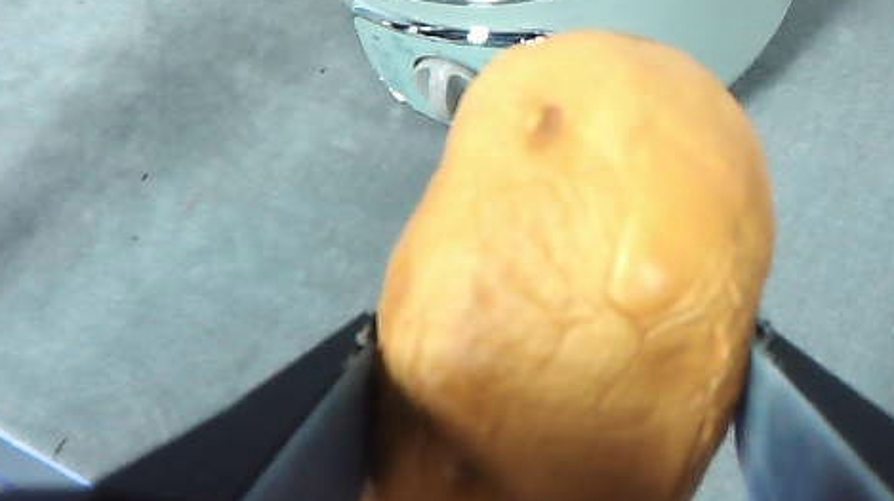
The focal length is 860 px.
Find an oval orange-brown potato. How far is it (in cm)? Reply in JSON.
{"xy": [580, 265], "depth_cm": 10.2}
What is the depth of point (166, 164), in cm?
51.6
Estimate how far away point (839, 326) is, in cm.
38.6
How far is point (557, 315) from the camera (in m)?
0.101
